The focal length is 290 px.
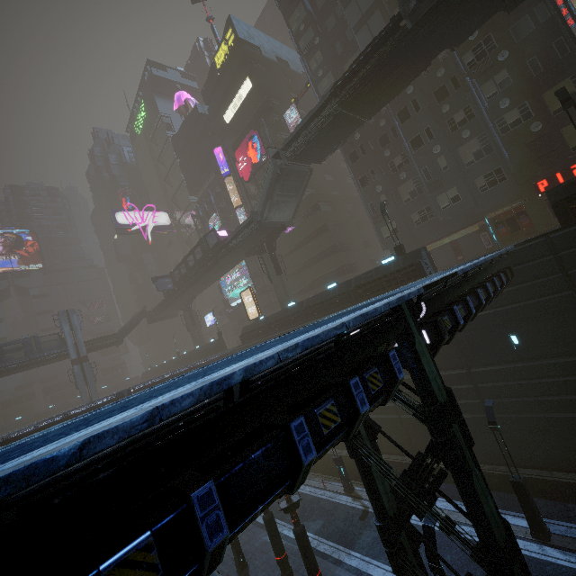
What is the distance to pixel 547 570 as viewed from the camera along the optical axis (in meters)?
11.2

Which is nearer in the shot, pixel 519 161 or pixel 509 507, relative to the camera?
pixel 509 507

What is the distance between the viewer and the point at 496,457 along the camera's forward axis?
1756 cm

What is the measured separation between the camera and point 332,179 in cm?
4569

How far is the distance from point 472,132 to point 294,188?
643 inches

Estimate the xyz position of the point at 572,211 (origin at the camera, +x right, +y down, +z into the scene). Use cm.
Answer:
(1342, -363, 1357)

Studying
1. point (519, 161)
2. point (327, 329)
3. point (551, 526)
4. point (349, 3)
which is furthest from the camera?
point (349, 3)

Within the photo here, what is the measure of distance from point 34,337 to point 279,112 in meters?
49.7

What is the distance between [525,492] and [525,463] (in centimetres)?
546

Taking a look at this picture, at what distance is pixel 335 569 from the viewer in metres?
14.6

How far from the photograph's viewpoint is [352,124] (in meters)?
24.3

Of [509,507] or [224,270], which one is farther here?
[224,270]

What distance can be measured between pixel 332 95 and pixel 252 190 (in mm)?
39149

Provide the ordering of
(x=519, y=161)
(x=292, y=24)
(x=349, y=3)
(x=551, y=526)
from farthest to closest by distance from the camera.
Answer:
(x=292, y=24) > (x=349, y=3) > (x=519, y=161) > (x=551, y=526)

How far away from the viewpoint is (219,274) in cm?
4350

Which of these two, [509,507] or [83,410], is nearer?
[509,507]

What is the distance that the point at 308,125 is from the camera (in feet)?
77.1

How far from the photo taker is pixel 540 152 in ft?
68.2

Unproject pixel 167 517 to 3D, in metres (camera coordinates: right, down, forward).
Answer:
(-1.11, 2.12, 2.66)

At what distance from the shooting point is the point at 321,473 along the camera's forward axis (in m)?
23.8

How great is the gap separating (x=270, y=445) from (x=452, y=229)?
95.6 ft

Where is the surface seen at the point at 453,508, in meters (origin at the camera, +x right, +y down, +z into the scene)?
(8.95, 11.97, 15.60)

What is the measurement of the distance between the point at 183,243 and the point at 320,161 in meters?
55.2
